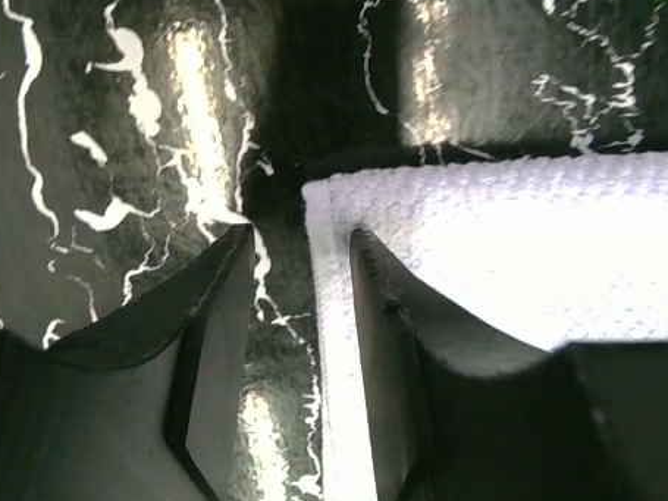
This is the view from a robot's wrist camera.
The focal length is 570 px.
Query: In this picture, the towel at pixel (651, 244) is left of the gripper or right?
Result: Right.
